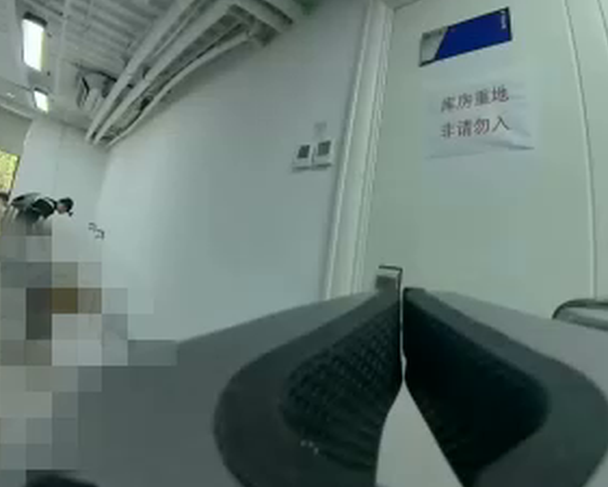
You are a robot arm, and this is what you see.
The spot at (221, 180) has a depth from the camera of 1.7 metres.
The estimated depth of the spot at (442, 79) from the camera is 0.7 metres.
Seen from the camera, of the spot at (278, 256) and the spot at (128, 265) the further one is the spot at (128, 265).
